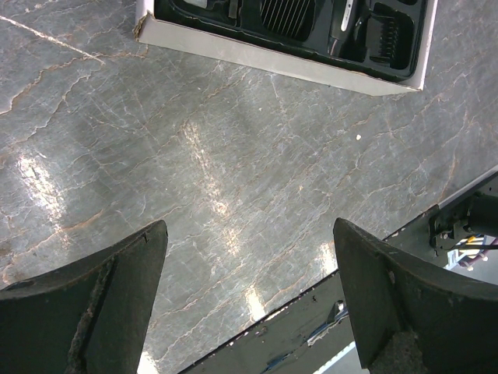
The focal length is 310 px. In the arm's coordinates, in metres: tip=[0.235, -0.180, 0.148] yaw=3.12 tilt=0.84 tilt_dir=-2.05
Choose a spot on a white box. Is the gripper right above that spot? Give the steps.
White box: pixel (154, 31)
Where the gripper would land: (181, 188)
Error right in the picture ≈ -0.025 m
Error up in the picture ≈ 0.117 m
Picture right, in the arm's axes = (cos(yaw), sin(yaw)) = (cos(3.12), sin(3.12)) = (-1.000, 0.022)
Picture up, in the arm's axes = (-sin(yaw), cos(yaw)) = (-0.022, -1.000)
Move = error right · picture right + error up · picture up = -0.025 · (-1.000, 0.022) + 0.117 · (-0.022, -1.000) = (0.022, -0.118) m
Target = tip + move = (0.235, -0.180) + (0.022, -0.118) = (0.257, -0.298) m
Distance to move = √(0.022² + (-0.118)²) = 0.120 m
Lined up (within 0.02 m)? 0.120 ≥ 0.02, so no
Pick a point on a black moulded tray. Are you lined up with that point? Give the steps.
Black moulded tray: pixel (308, 44)
Where the gripper would land: (181, 188)
Error right in the picture ≈ 0.093 m
Error up in the picture ≈ 0.119 m
Picture right, in the arm's axes = (cos(yaw), sin(yaw)) = (cos(3.12), sin(3.12)) = (-1.000, 0.022)
Picture up, in the arm's axes = (-sin(yaw), cos(yaw)) = (-0.022, -1.000)
Move = error right · picture right + error up · picture up = 0.093 · (-1.000, 0.022) + 0.119 · (-0.022, -1.000) = (-0.096, -0.117) m
Target = tip + move = (0.235, -0.180) + (-0.096, -0.117) = (0.139, -0.297) m
Distance to move = √((-0.096)² + (-0.117)²) = 0.151 m
Lined up (within 0.02 m)? 0.151 ≥ 0.02, so no
